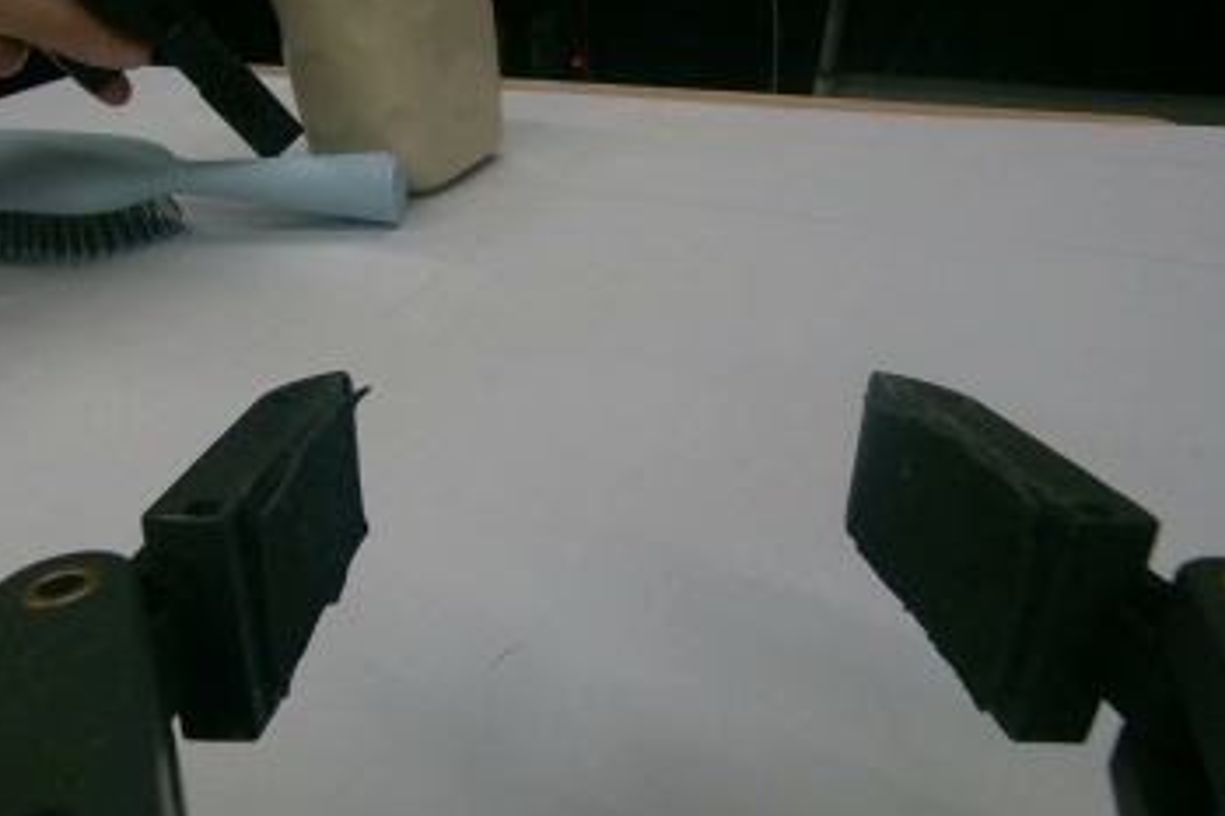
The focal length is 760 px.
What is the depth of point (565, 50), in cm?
170.9
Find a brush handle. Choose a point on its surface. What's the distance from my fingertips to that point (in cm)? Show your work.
Where the fingertips would meet: pixel (605, 446), depth ~ 11.2 cm
Brush handle: pixel (337, 183), depth ~ 32.0 cm
Forward = object depth - fingertip depth = 32.0 - 11.2 = 20.8 cm
Right of the fingertips ~ -9.6 cm
Down from the fingertips ~ -9.9 cm
Total distance = sqrt(forward**2 + right**2 + down**2) = sqrt(20.8**2 + (-9.6)**2 + (-9.9)**2) = 25.0 cm
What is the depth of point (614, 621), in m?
0.161
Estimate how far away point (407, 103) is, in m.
0.331
